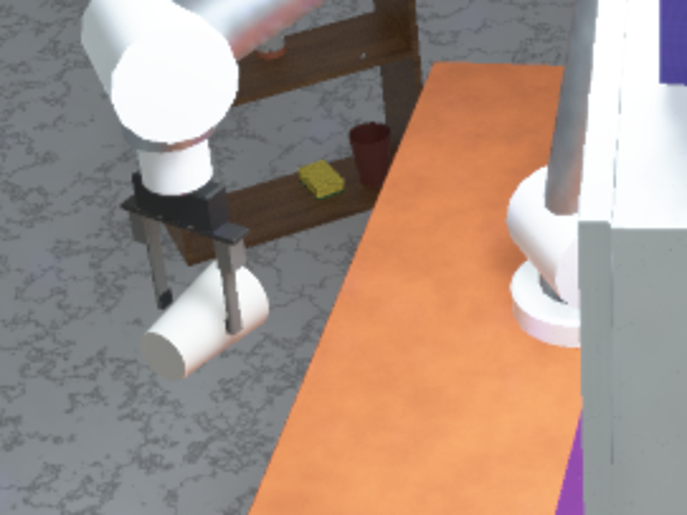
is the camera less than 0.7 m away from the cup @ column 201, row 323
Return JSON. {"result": false}
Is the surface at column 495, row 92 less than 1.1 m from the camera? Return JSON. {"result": false}
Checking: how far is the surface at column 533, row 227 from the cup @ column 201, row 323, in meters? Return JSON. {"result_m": 0.35}
